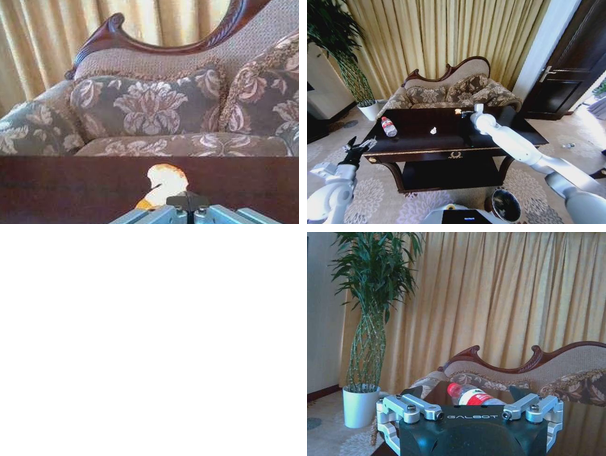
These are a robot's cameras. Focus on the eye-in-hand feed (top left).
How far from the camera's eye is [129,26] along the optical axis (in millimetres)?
2115

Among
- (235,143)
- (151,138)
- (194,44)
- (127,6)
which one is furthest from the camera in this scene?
(127,6)

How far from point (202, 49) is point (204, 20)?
1.832 feet

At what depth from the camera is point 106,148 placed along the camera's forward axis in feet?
4.26

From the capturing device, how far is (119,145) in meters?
1.31

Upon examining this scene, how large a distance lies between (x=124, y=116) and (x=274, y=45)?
67.9 cm

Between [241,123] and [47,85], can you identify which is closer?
[241,123]

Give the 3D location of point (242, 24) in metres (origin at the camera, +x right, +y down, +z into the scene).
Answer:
(0.422, -0.394, 1.416)

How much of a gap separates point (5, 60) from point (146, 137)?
1614 millimetres

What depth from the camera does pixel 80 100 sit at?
1.42 metres

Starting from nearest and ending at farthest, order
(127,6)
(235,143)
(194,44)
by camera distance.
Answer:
(235,143) < (194,44) < (127,6)

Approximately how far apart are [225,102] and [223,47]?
0.28m

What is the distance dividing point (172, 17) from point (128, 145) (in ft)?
3.51

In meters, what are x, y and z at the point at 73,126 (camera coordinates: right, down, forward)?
(-0.335, 0.064, 1.427)

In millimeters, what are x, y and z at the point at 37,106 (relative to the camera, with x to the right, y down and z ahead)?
(-481, -21, 1396)

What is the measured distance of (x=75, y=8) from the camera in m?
2.16

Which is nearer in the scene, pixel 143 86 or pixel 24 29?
pixel 143 86

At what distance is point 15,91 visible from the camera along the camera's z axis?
8.320ft

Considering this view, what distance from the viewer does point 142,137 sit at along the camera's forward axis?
1350mm

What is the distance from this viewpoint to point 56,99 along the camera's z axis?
1.48m

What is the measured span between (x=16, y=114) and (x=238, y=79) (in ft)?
2.99

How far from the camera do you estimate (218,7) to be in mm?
1902

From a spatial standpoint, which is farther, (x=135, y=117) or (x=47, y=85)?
(x=47, y=85)
